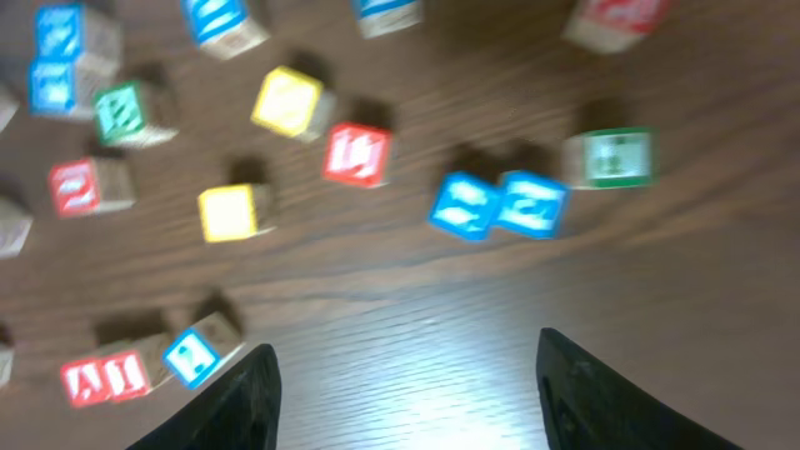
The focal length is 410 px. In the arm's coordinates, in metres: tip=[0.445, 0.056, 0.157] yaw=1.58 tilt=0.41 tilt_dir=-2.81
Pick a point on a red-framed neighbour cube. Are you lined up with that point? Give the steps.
Red-framed neighbour cube: at (359, 145)
Spot straight below the gripper: (432, 267)
Gap right in the picture ≈ -0.039 m
Gap up in the picture ≈ 0.072 m
Picture right, in the arm's axes = (cos(yaw), sin(yaw)) = (cos(1.58), sin(1.58)) = (-0.009, 1.000)
Picture up, in the arm's axes = (-sin(yaw), cos(yaw)) = (-1.000, -0.009)
Move = gap right × picture right + gap up × picture up = -0.039 × (-0.009, 1.000) + 0.072 × (-1.000, -0.009) = (-0.072, -0.040) m
New position = tip + move = (0.445, 0.056) + (-0.072, -0.040) = (0.373, 0.016) m
Distance to move = √((-0.072)² + (-0.040)²) = 0.082 m
Lined up (within 0.02 m)? 0.082 ≥ 0.02, so no
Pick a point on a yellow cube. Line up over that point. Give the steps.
Yellow cube: at (234, 205)
Spot straight below the gripper: (432, 267)
Gap right in the picture ≈ -0.116 m
Gap up in the picture ≈ 0.038 m
Picture right, in the arm's axes = (cos(yaw), sin(yaw)) = (cos(1.58), sin(1.58)) = (-0.009, 1.000)
Picture up, in the arm's axes = (-sin(yaw), cos(yaw)) = (-1.000, -0.009)
Move = gap right × picture right + gap up × picture up = -0.116 × (-0.009, 1.000) + 0.038 × (-1.000, -0.009) = (-0.037, -0.116) m
New position = tip + move = (0.445, 0.056) + (-0.037, -0.116) = (0.408, -0.060) m
Distance to move = √((-0.037)² + (-0.116)²) = 0.122 m
Lined up before moving (within 0.02 m)? 0.122 ≥ 0.02, so no
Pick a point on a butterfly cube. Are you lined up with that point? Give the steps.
Butterfly cube: at (226, 31)
Spot straight below the gripper: (432, 267)
Gap right in the picture ≈ -0.117 m
Gap up in the picture ≈ 0.137 m
Picture right, in the arm's axes = (cos(yaw), sin(yaw)) = (cos(1.58), sin(1.58)) = (-0.009, 1.000)
Picture up, in the arm's axes = (-sin(yaw), cos(yaw)) = (-1.000, -0.009)
Move = gap right × picture right + gap up × picture up = -0.117 × (-0.009, 1.000) + 0.137 × (-1.000, -0.009) = (-0.136, -0.118) m
New position = tip + move = (0.445, 0.056) + (-0.136, -0.118) = (0.309, -0.062) m
Distance to move = √((-0.136)² + (-0.118)²) = 0.180 m
Lined up (within 0.02 m)? 0.180 ≥ 0.02, so no
